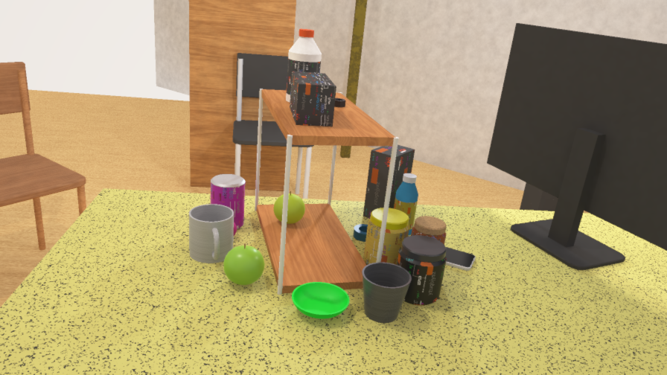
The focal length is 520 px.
The range from the camera to the mug seen at (211, 234) is 98.8 cm.
Relative to the camera, the cup seen at (381, 297) sits at a depth of 85.3 cm.
The estimated depth of point (568, 214) from the camera is 119.2 cm.
From the viewpoint of this photo, point (199, 295) is 90.7 cm away.
Looking at the box seen at (312, 99) and point (376, 207), the one further back is point (376, 207).
The monitor seen at (586, 137) is at a depth of 113.4 cm.
